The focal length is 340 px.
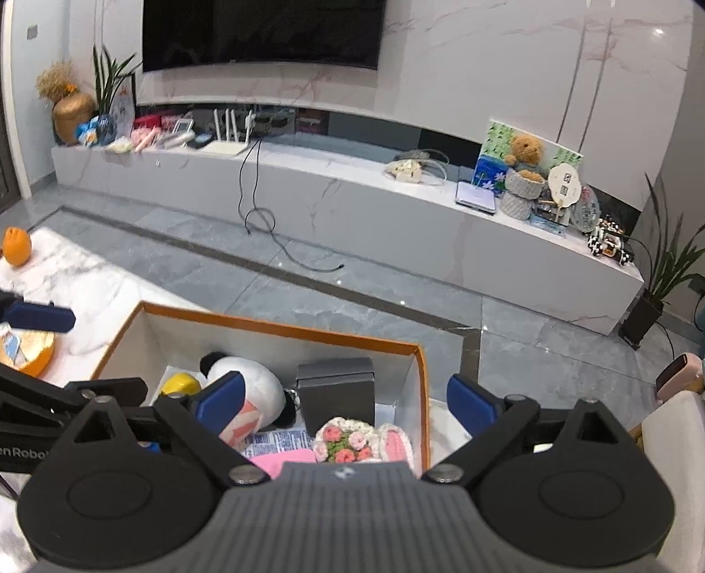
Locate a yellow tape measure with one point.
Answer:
(180,384)

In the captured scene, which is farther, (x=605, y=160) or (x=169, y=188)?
(x=169, y=188)

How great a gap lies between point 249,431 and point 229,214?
1.36m

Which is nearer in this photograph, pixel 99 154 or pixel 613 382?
pixel 613 382

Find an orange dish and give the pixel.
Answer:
[24, 351]

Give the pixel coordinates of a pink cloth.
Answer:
(280,458)

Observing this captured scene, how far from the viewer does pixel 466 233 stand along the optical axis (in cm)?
118.3

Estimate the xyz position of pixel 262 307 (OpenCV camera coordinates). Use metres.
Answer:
(-0.315, 0.074, 1.147)

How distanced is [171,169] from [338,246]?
93.5cm

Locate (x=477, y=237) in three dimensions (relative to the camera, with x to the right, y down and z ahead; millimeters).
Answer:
(464, -185, 1175)

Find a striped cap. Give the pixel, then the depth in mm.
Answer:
[244,425], 290 mm

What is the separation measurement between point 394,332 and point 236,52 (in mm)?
1357

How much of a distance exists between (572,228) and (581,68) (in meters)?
0.68

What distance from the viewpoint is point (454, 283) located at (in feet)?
4.31

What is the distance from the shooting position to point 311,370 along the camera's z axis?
12.70 inches

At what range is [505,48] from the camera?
3.023 ft

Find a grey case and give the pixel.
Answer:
[337,390]

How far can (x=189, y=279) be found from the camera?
3.980 ft

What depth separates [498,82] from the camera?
3.334ft

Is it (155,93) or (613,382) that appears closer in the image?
(613,382)

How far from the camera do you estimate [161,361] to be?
33.8 cm

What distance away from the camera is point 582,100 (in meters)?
0.91

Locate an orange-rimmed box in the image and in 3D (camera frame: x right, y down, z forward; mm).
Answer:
(280, 330), at (-69, 41, 314)
